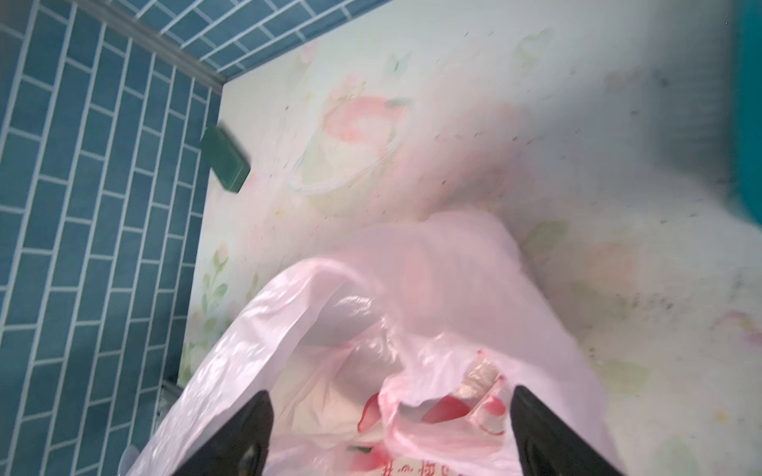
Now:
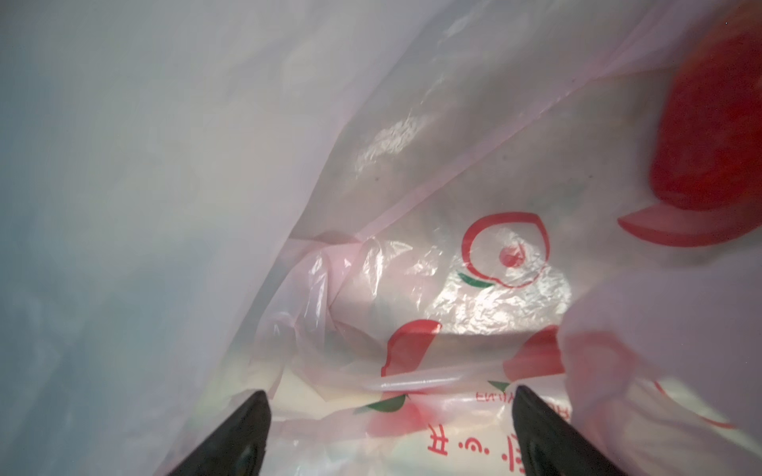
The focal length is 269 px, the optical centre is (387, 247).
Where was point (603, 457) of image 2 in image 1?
on the gripper
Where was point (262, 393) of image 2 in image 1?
on the gripper
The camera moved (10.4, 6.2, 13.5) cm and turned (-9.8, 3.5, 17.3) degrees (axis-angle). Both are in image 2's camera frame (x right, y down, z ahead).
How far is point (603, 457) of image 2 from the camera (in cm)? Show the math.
Same point in image 1: it moves with the camera, so can't triangulate
Estimated depth ≈ 6.3 cm
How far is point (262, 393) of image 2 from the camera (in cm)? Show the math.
Same point in image 1: it moves with the camera, so can't triangulate
Estimated depth ≈ 9.5 cm
